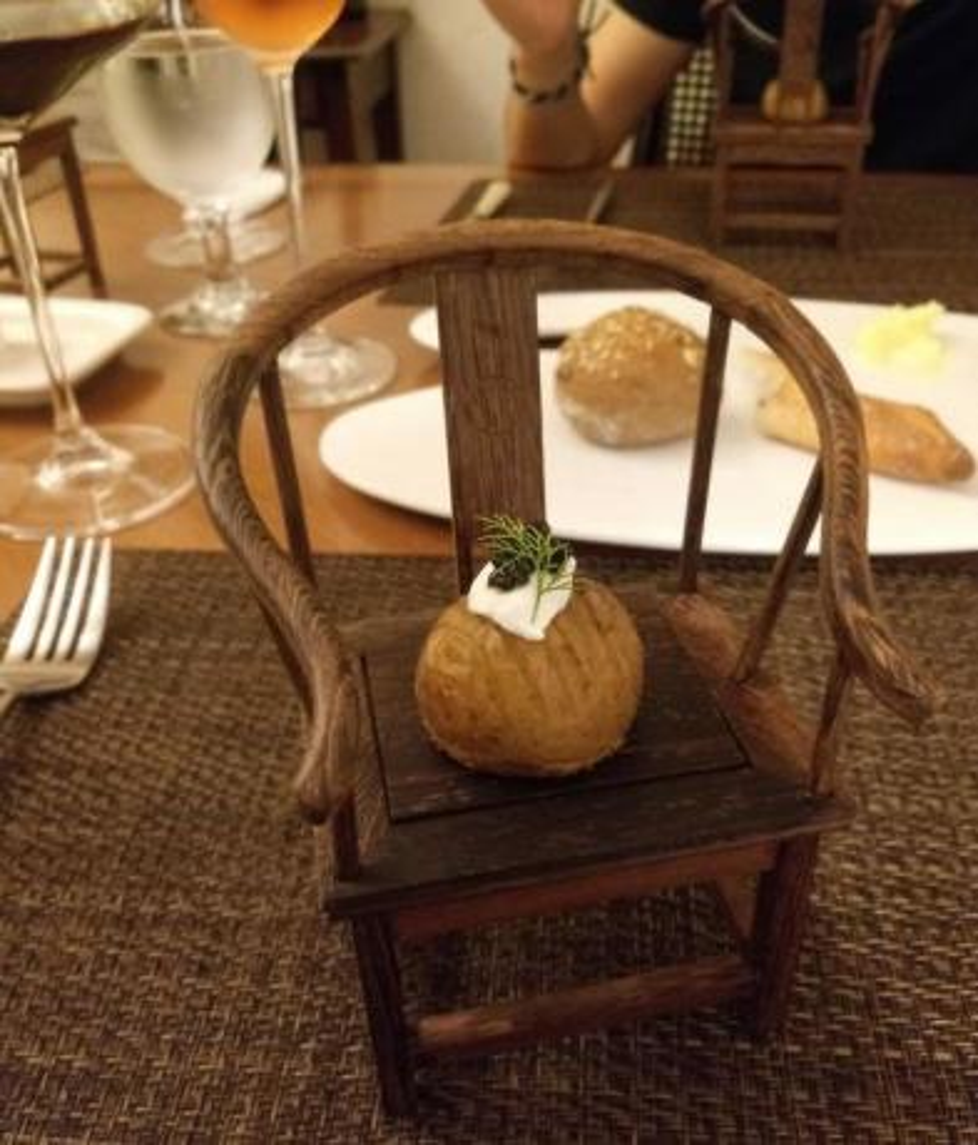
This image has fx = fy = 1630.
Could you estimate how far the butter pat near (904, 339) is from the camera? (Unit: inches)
27.6
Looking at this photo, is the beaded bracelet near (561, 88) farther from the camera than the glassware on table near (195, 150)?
Yes.
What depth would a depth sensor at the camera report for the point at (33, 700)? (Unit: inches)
21.7
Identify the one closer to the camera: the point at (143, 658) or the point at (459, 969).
point at (459, 969)
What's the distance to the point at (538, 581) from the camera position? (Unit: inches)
17.5
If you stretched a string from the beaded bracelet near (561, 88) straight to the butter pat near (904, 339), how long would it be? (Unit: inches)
15.1
